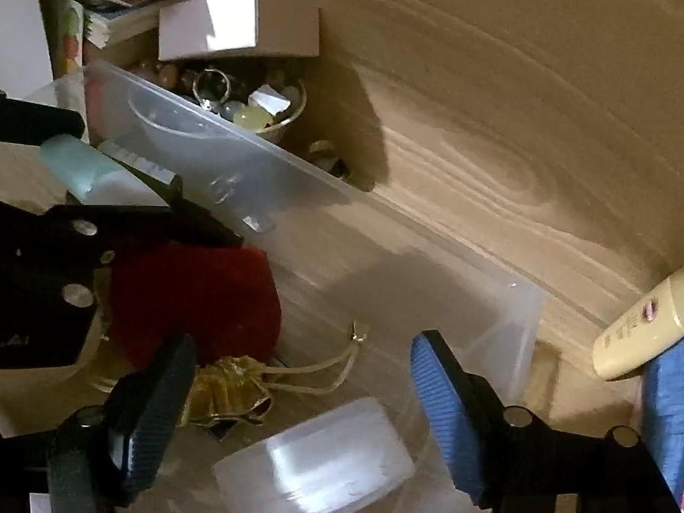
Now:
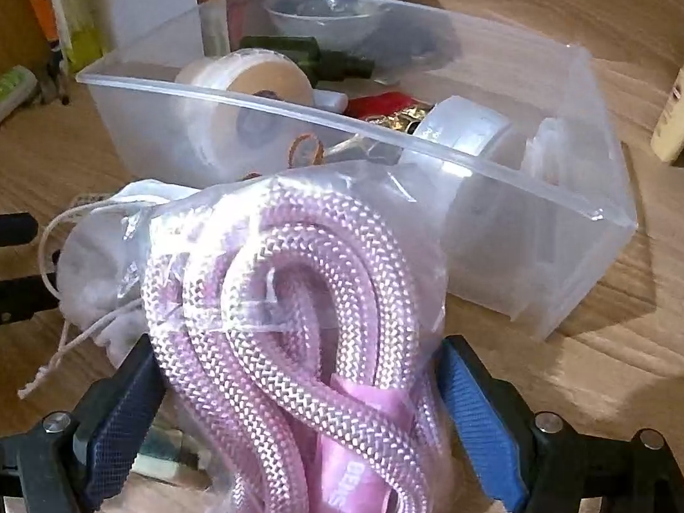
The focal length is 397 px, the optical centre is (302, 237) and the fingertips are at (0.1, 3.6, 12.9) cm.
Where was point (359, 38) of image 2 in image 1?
[235, 160]
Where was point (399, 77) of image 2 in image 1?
[278, 214]
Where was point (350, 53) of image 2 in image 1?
[219, 177]
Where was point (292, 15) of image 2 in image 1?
[148, 121]
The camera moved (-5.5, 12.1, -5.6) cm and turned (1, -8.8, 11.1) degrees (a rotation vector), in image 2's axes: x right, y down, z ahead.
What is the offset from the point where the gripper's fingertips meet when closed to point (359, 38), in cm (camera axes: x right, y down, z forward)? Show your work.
Match in image 1: (235, 160)
Lens distortion: too large to triangulate
Estimated depth: about 25.8 cm
Right of the camera: about 4.1 cm
Down from the camera: about -14.2 cm
From the fingertips = (right, down, depth) - fingertips = (4.1, -14.2, 25.8) - (0.1, 3.6, 12.9) = (4.0, -17.8, 12.9) cm
Is that point where the fingertips would close? no
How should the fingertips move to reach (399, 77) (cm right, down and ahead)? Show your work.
Match in image 1: (278, 214)
Lens distortion: too large to triangulate
Estimated depth: about 26.8 cm
Right of the camera: about 7.1 cm
Down from the camera: about -11.7 cm
From the fingertips = (right, down, depth) - fingertips = (7.1, -11.7, 26.8) - (0.1, 3.6, 12.9) = (7.0, -15.3, 13.9) cm
Is that point where the fingertips would close? no
